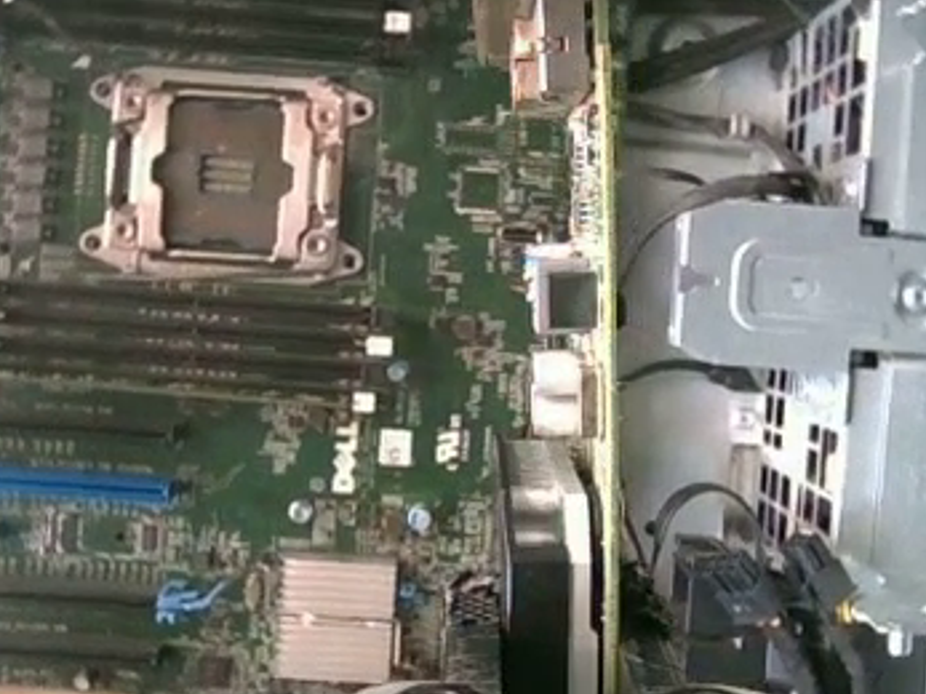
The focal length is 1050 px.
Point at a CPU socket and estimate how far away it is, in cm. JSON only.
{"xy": [222, 161], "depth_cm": 38.2}
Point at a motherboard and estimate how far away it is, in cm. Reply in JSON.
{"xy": [185, 201], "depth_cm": 38.1}
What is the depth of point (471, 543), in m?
0.39
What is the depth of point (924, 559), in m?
0.31
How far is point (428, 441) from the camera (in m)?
0.39
